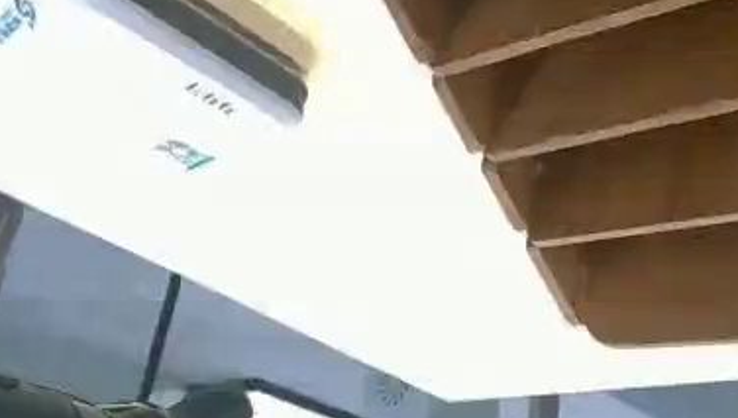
Is the spot at (187,63) farther from the camera than the spot at (674,30)? -> Yes
What's the distance from my viewpoint to the spot at (725,205), in m? Digits only. -> 0.198
For this image, determine the depth of the spot at (574,101). Report lengths in m. Digits only. -> 0.204
Is the spot at (525,144) less than 0.1 m out from the lens? -> No
Camera-to-spot at (705,55) range, in m? Digits only. -> 0.189
Tell me the distance between the camera and the spot at (591,116). Report lengths in m. Digits only. -> 0.199
